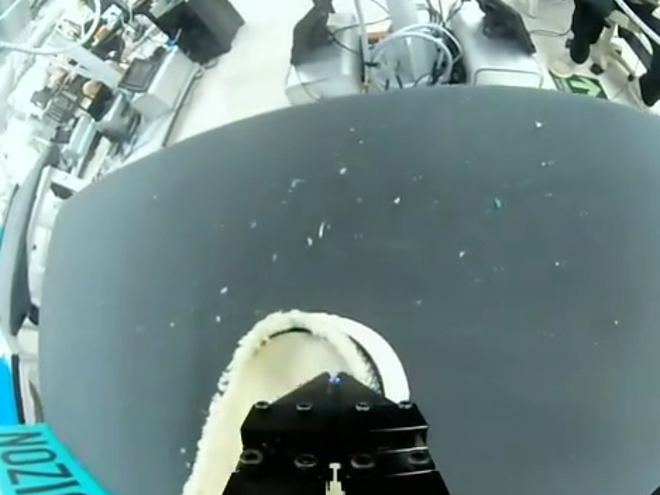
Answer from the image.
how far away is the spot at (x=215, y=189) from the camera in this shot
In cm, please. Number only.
20.3
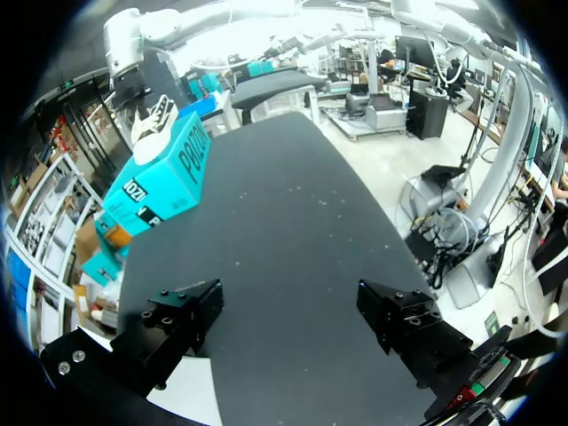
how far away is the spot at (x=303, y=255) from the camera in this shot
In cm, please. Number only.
30.9
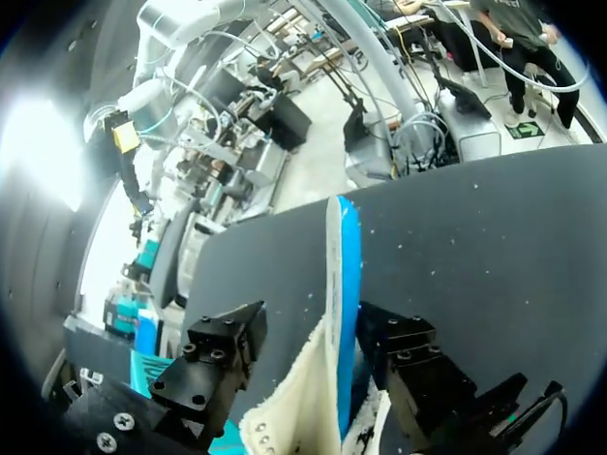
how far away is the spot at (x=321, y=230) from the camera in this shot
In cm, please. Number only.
27.0
